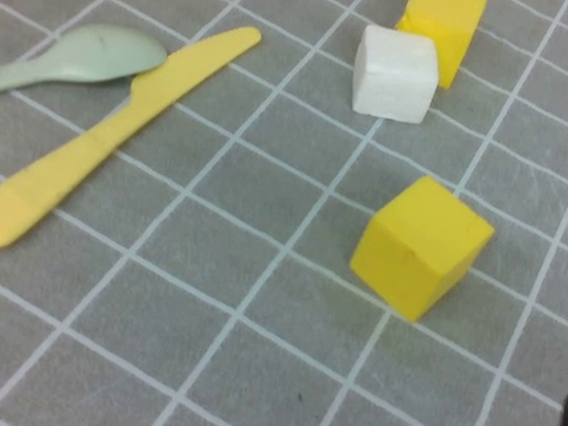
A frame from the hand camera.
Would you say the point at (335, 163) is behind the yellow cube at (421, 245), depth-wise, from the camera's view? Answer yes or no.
yes
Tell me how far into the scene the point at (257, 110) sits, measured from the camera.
approx. 37.2 cm
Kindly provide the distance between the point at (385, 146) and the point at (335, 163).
approx. 2.9 cm
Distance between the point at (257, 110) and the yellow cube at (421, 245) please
approx. 11.5 cm
